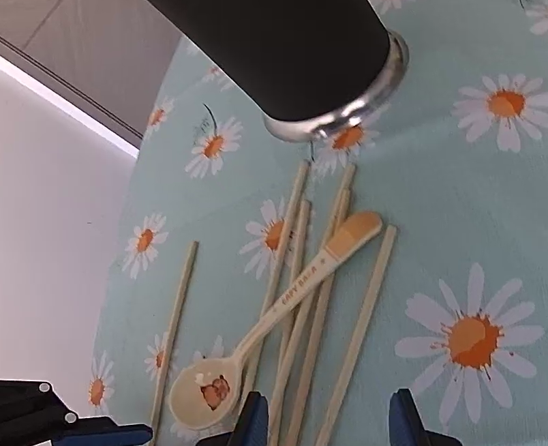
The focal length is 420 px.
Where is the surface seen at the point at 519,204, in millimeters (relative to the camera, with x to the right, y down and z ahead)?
(114, -13, 173)

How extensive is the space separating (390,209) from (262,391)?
11.9 centimetres

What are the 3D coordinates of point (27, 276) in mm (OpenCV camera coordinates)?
(-886, 147, 1305)

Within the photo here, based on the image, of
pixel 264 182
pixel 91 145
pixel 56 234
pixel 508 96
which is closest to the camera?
pixel 508 96

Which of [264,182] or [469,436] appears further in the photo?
[264,182]

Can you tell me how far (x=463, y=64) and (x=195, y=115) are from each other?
0.259 meters

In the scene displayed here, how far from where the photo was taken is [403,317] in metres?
0.183

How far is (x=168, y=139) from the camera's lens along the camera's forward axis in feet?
1.384

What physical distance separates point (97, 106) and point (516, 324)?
176.0cm

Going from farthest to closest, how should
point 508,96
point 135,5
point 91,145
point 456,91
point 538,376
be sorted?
point 91,145 → point 135,5 → point 456,91 → point 508,96 → point 538,376

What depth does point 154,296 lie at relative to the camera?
0.309 meters

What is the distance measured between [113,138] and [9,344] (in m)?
0.964

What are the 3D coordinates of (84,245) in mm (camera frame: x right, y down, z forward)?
(-748, 63, 1537)

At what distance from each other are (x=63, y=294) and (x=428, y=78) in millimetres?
1489

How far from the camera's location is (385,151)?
0.237m

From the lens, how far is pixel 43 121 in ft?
4.863

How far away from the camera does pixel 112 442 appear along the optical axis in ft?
0.676

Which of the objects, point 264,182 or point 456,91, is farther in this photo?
point 264,182

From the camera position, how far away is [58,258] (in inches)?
56.01

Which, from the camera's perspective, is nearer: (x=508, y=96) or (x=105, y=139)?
(x=508, y=96)

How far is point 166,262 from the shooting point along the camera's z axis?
0.319 m

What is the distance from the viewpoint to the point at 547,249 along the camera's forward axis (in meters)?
0.155

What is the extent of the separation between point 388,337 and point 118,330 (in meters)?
0.233
